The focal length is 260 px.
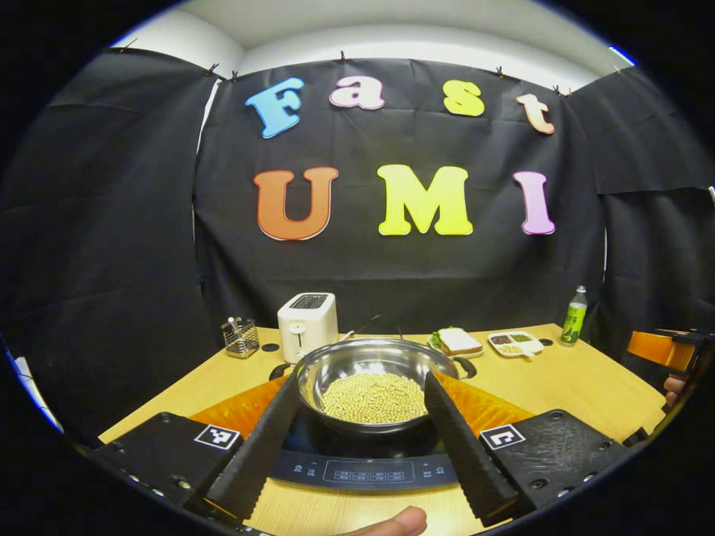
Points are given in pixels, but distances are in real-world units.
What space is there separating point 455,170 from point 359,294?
0.649 meters

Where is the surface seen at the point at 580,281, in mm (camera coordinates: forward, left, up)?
(792, -1006, -65)

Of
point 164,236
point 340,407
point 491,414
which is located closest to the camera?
point 491,414

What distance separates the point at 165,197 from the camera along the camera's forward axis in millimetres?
659

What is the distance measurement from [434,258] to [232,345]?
723mm

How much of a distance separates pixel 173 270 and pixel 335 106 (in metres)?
0.944

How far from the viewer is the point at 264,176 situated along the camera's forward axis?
837 millimetres

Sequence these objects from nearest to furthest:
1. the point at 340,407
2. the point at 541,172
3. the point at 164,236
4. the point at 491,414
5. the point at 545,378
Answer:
1. the point at 491,414
2. the point at 340,407
3. the point at 545,378
4. the point at 164,236
5. the point at 541,172

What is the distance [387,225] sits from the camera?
0.869m

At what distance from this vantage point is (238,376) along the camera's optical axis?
484 millimetres

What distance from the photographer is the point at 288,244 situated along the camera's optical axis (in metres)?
0.864

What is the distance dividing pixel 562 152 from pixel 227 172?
4.823ft

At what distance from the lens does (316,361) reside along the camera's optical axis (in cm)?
41.0

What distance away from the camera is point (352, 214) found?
34.08 inches

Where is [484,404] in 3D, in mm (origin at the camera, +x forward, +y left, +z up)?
(90, -60, -73)

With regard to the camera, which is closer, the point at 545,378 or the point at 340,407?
the point at 340,407

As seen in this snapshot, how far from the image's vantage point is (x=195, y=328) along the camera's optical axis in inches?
30.81

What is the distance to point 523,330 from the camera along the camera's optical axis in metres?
0.707

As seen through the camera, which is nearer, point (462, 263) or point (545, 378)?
point (545, 378)

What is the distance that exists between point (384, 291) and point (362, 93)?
93.0 centimetres

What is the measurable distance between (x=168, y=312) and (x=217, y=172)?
0.633m

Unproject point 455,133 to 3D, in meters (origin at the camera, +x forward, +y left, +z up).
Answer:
(0.816, -0.391, 0.624)
